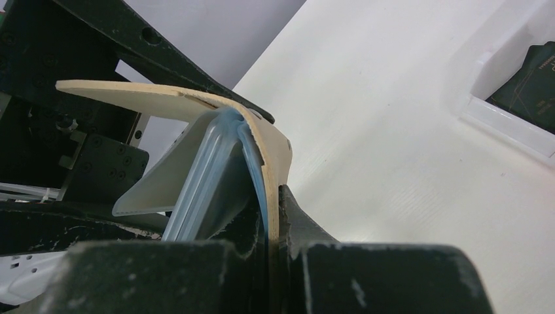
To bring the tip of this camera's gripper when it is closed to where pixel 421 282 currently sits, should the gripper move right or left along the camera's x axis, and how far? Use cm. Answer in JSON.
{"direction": "right", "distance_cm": 1.7}

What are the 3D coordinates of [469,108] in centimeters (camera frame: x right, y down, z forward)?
(22.2, -5.7, 32.2)

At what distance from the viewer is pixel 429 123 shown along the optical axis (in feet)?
1.236

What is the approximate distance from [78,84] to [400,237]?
14.21 inches

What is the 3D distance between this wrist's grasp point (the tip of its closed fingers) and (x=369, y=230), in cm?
27.3

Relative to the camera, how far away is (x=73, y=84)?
4.52 inches

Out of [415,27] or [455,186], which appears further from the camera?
[415,27]

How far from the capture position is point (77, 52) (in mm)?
129

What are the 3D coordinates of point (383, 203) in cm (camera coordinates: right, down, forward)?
(14.4, 6.1, 37.8)

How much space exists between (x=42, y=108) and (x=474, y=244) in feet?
1.293

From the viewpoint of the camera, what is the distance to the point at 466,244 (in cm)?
31.5

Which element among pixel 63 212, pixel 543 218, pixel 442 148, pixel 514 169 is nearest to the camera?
pixel 63 212

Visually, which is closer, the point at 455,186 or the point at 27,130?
the point at 27,130

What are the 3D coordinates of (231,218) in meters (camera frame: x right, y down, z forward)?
(-0.017, 0.023, 0.105)

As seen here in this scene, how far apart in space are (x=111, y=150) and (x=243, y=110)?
0.358ft

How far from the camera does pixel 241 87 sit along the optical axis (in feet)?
2.026

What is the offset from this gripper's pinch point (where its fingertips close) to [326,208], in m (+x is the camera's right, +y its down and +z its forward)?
(0.077, 0.058, 0.272)

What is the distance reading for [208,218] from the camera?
0.313 ft

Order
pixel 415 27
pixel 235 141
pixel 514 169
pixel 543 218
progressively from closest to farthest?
pixel 235 141, pixel 543 218, pixel 514 169, pixel 415 27

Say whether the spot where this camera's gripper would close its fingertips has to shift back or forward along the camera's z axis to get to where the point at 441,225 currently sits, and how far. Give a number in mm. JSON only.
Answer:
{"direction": "forward", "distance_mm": 184}

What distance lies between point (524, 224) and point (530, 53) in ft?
0.630

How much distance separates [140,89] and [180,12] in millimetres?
500

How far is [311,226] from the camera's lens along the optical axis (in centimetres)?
9.0

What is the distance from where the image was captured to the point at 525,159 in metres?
0.309

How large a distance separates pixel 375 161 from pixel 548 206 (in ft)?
0.604

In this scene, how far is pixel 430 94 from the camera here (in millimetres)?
389

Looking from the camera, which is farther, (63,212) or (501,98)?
(501,98)
